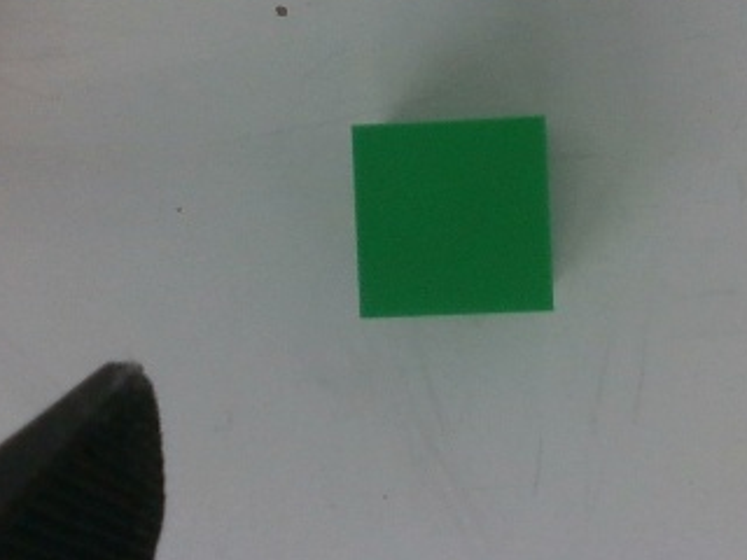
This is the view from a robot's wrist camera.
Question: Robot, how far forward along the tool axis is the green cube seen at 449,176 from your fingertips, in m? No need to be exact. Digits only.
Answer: 0.15

